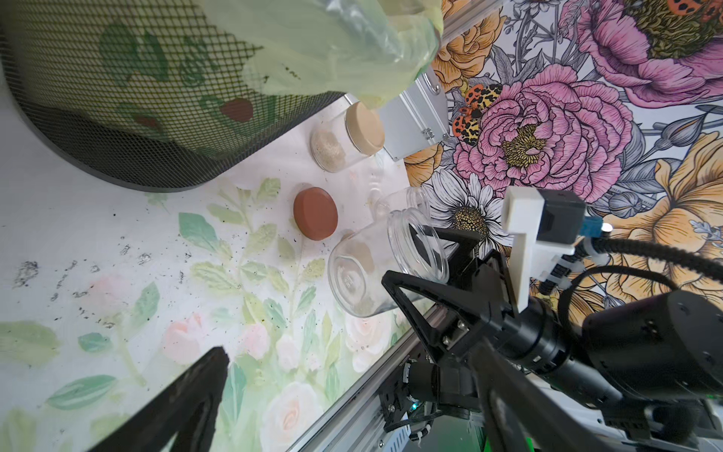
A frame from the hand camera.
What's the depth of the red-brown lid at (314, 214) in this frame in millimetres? 406 mm
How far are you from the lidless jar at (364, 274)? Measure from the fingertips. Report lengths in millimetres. 161 mm
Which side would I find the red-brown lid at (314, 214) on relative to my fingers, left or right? left
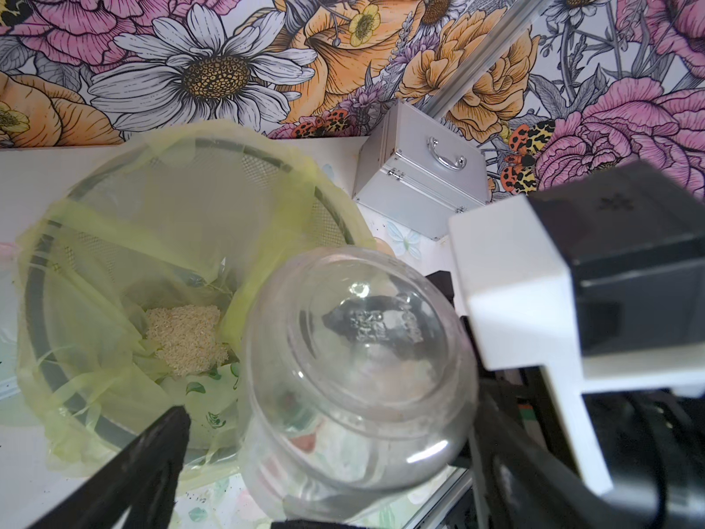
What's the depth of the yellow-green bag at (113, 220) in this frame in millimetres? 212 mm
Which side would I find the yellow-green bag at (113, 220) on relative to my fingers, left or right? left
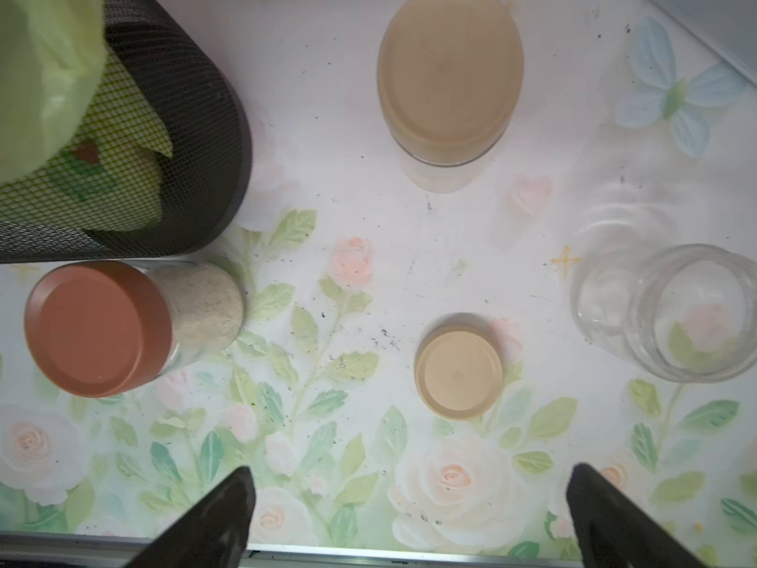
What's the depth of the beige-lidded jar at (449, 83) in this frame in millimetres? 179 mm
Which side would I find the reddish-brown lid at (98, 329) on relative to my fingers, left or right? left
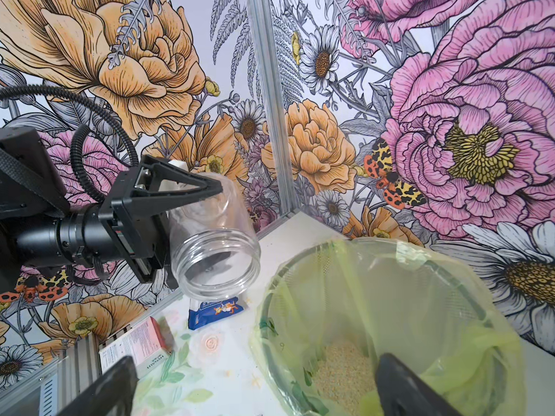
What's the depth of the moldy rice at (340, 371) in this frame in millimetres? 432 mm
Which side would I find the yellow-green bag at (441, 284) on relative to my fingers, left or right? right
